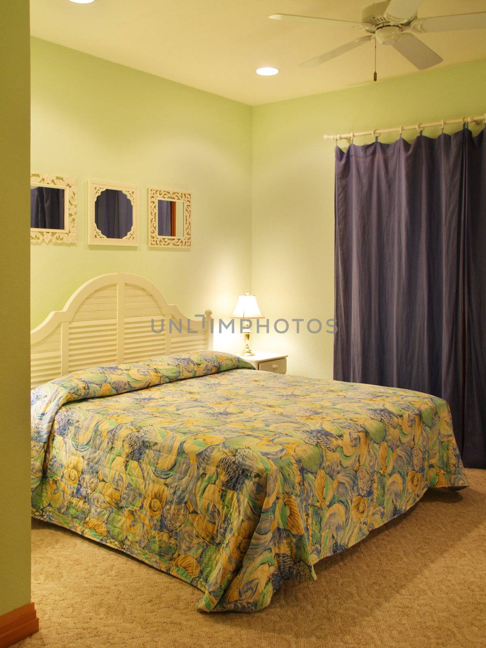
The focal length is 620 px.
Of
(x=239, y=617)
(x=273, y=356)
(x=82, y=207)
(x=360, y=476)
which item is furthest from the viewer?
(x=273, y=356)

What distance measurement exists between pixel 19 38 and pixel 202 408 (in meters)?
1.79

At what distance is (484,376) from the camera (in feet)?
13.2

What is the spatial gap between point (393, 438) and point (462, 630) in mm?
958

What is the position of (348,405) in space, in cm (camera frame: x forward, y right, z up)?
(315, 53, -41)

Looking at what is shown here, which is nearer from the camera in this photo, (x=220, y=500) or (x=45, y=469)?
(x=220, y=500)

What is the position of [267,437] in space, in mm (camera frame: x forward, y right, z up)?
(2582, 103, -469)

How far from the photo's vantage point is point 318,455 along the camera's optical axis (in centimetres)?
252

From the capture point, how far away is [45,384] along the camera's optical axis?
3.31 metres

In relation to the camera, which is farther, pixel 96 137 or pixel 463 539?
pixel 96 137

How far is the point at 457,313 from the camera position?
4098mm

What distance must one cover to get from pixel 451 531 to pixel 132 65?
3.39 meters

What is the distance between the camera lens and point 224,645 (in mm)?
2096

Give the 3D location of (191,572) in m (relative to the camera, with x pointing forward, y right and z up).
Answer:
(2.44, -0.20, -0.98)

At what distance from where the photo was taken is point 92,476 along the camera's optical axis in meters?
2.85

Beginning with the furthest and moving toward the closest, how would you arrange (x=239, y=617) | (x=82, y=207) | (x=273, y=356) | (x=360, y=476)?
(x=273, y=356) → (x=82, y=207) → (x=360, y=476) → (x=239, y=617)

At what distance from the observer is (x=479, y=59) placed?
3979 mm

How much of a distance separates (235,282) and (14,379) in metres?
3.16

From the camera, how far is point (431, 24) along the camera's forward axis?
106 inches

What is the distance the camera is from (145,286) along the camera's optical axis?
4.16 meters

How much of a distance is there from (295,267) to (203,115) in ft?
4.52

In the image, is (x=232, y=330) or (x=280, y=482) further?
(x=232, y=330)

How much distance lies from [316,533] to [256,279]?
10.0ft
